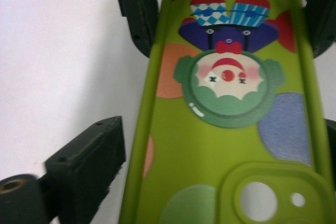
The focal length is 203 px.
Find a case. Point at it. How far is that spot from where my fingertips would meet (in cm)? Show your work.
Where the fingertips would meet: at (215, 125), depth: about 11.4 cm
Case: at (224, 140), depth: about 7.5 cm
Forward = object depth - fingertip depth = 7.5 - 11.4 = -3.9 cm
Right of the fingertips: about 0.0 cm
Down from the fingertips: about 0.3 cm
Straight-line distance = sqrt(forward^2 + right^2 + down^2) = sqrt((-3.9)^2 + 0.0^2 + 0.3^2) = 3.9 cm
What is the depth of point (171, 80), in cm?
8.0
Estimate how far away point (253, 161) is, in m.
0.068
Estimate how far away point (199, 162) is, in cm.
7.8
